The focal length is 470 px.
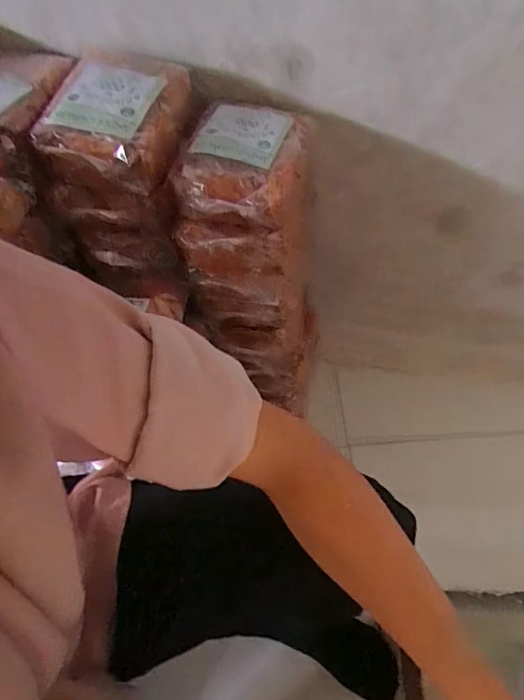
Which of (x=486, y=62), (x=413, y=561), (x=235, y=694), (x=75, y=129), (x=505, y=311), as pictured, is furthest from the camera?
(x=505, y=311)

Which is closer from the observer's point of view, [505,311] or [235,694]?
[235,694]

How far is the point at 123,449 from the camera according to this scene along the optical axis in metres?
0.242

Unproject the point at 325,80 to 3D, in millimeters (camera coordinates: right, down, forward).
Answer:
(72, -304, 530)

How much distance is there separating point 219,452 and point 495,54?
54.2 centimetres

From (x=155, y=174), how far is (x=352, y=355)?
1.901ft

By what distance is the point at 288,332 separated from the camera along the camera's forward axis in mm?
640

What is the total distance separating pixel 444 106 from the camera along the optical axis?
1.830ft

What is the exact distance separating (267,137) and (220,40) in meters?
0.133

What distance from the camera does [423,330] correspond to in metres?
0.868

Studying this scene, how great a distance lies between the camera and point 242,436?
10.38 inches

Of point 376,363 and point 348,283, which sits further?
point 376,363

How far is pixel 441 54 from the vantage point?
1.694ft

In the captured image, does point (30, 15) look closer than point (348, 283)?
Yes

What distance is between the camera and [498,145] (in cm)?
58.1

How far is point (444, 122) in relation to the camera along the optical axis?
0.570 m

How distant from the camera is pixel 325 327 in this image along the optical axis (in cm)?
89.5

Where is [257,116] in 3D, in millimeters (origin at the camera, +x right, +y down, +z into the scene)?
(-5, -262, 527)

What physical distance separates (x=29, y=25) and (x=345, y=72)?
372mm

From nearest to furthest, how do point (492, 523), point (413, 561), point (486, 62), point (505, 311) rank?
point (413, 561) → point (486, 62) → point (492, 523) → point (505, 311)

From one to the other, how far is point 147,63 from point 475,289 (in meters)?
0.587

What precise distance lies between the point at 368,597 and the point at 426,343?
653 mm

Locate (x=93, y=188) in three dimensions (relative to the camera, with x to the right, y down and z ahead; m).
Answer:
(-0.179, -0.171, 0.497)
